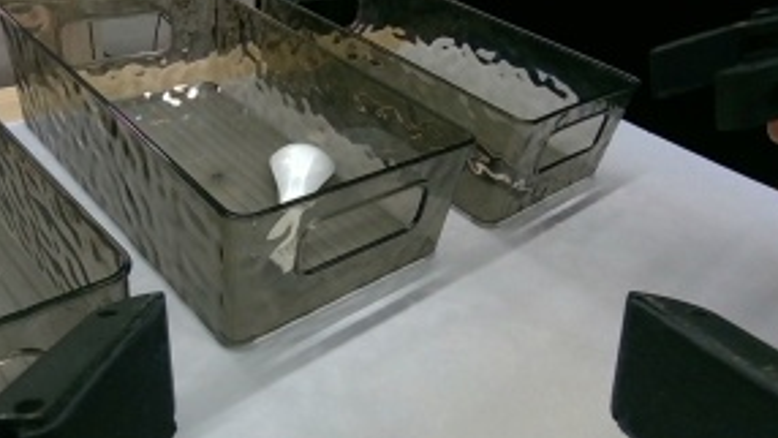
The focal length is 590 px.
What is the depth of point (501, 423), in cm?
26.9
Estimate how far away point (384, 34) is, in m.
0.58
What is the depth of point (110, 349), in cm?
7.2
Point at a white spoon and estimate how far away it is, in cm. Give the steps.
Pixel: (303, 167)
Opposite edges: (274, 178), (328, 158)
Size in pixels = sqrt((328 - 274)^2 + (178 - 158)^2) = 58 px
Physical size: about 3.8 cm
Depth = focal length * physical size / size in pixels = 590 * 3.8 / 58 = 38.7 cm
